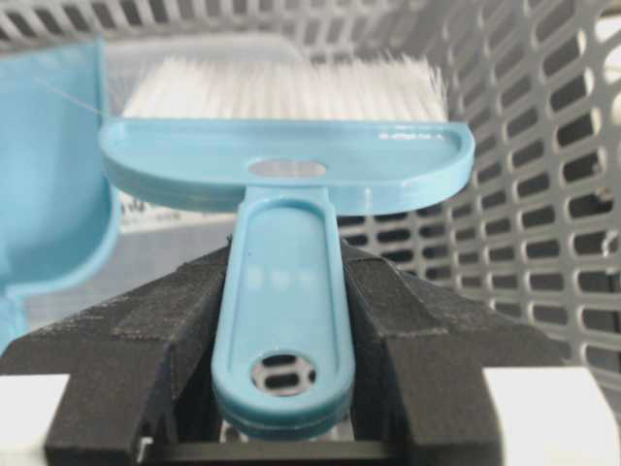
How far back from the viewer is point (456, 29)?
1.233ft

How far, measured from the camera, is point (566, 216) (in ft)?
0.950

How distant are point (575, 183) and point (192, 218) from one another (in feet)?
0.698

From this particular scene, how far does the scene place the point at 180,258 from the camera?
36.6cm

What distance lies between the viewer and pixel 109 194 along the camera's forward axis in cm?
35.1

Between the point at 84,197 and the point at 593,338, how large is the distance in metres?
0.278

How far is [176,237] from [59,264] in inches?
2.74

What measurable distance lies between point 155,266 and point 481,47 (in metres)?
0.226

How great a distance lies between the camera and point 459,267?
400mm

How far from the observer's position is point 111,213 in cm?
34.1

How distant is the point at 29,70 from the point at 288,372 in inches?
9.62

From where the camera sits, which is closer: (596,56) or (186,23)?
(596,56)

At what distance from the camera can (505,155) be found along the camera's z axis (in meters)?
0.338

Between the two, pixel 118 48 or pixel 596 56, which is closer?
pixel 596 56

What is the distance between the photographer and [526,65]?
12.19 inches

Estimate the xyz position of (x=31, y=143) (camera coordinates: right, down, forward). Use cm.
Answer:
(-16.1, -5.1, 36.9)

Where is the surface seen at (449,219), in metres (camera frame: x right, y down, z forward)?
(0.098, -0.006, 0.404)

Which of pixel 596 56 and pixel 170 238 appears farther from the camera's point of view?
pixel 170 238

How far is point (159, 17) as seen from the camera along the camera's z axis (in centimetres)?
38.5

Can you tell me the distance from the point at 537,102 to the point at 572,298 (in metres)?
0.097

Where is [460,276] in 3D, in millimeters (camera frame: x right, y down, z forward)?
(104, 31, 400)
